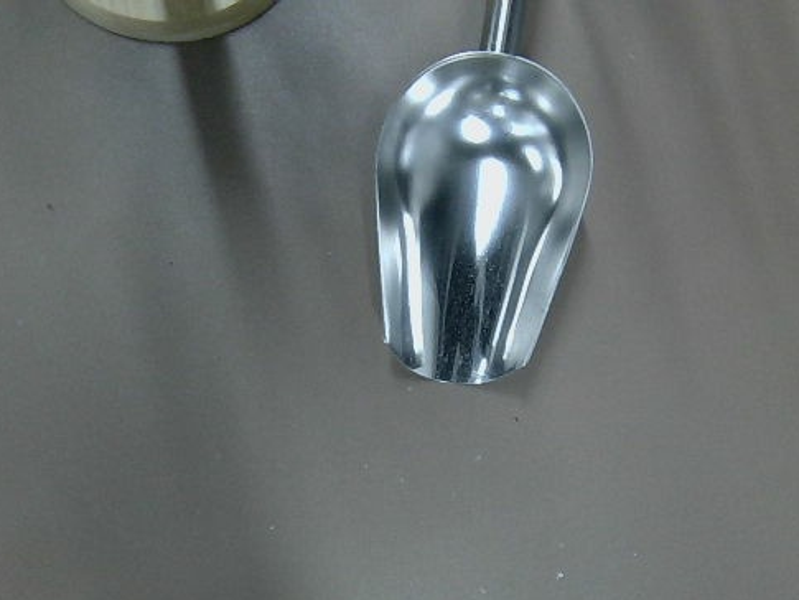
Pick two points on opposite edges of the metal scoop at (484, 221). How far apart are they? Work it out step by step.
Real size: about 16.8 cm
Edges: (484, 37), (484, 383)
Apparent size = 383 - 37 = 346 px
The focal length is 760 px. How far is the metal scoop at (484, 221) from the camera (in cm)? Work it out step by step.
Depth = focal length * real size / apparent size = 760 * 16.8 / 346 = 36.9 cm
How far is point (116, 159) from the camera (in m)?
0.375
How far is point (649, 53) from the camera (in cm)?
38.6
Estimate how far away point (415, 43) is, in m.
0.383
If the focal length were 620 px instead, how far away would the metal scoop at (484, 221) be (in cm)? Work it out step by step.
Depth = focal length * real size / apparent size = 620 * 16.8 / 346 = 30.1 cm
